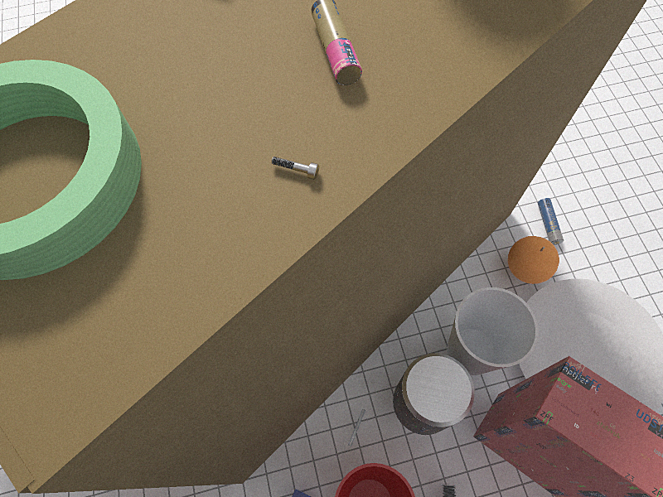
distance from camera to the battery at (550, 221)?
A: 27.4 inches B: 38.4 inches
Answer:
A
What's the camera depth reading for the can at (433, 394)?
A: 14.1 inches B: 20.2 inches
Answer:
B
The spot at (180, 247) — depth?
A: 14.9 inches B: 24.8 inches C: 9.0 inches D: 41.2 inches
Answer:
C
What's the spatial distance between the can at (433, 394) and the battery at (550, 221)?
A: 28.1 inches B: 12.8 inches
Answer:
B
